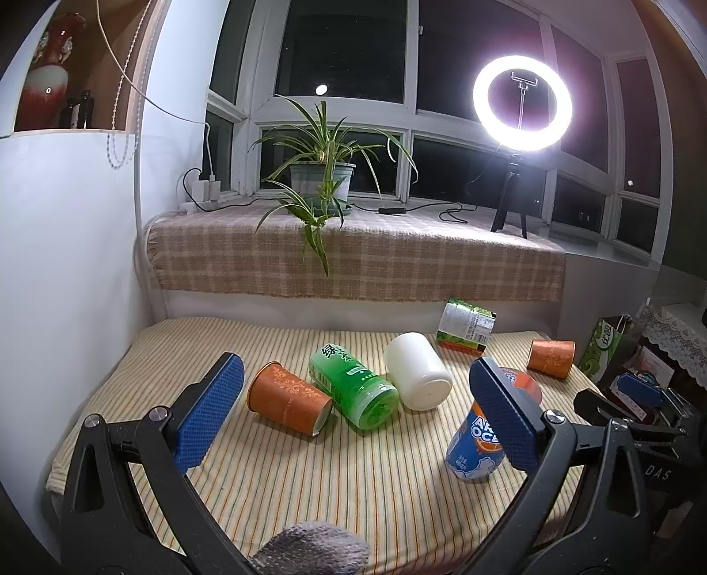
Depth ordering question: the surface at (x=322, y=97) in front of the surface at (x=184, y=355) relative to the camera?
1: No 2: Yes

1: No

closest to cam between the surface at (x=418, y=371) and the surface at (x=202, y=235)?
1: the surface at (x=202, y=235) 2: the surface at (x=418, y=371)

2: the surface at (x=418, y=371)

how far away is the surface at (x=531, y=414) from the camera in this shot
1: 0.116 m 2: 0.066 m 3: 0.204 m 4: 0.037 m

2: 0.066 m

